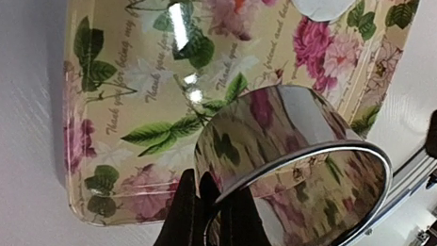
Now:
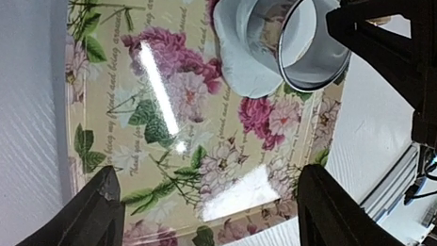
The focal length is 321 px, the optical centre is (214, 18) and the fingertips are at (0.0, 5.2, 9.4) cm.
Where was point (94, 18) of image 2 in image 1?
out of view
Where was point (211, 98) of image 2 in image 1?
[264, 11]
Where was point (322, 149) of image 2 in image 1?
[373, 105]
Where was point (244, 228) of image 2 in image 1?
[271, 189]
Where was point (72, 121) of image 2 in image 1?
[77, 9]
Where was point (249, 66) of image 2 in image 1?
out of view
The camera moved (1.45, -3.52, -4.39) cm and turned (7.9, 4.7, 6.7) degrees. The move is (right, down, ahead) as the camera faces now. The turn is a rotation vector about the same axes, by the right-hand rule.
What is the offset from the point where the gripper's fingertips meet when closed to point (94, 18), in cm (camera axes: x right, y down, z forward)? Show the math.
Same point in image 1: out of view, so can't triangulate
Depth by eye ≈ 16.0 cm
Right of the camera ≈ -6.3 cm
Down from the camera ≈ 0.0 cm
Offset = (right, down, depth) − fingertips = (-6.3, 0.0, 16.0) − (0.0, 5.2, 9.4) = (-6.3, -5.2, 6.6) cm
Is that point where the fingertips would close? no
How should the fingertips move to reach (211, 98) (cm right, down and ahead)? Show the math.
Same point in image 1: (264, 11)
Lens distortion: small
Corrected for the turn = (264, 11) rotated by (-7.9, -4.7, -6.7) degrees = (239, 51)
Disparity in y = 51 − 98 = -47 px
Pixels from centre = 51 − 18 = 33 px
Depth = (focal length × move down − pixels from centre × move ahead) / disparity = (321 × (-3.52) − 33 × (-4.39)) / (-47) = (-1129.92 − (-144.87)) / (-47) = -985.05 / (-47) = 21.0 cm
Right of the camera = (x − centre x) × depth / focal length = (211 − 214) × 21.0 / 321 = -0.2 cm
Down from the camera = (y − centre y) × depth / focal length = (98 − 18) × 21.0 / 321 = 5.2 cm
Offset = (right, down, depth) − fingertips = (-0.2, 5.2, 21.0) − (0.0, 5.2, 9.4) = (-0.2, 0.0, 11.6) cm
Is that point where the fingertips would close? no
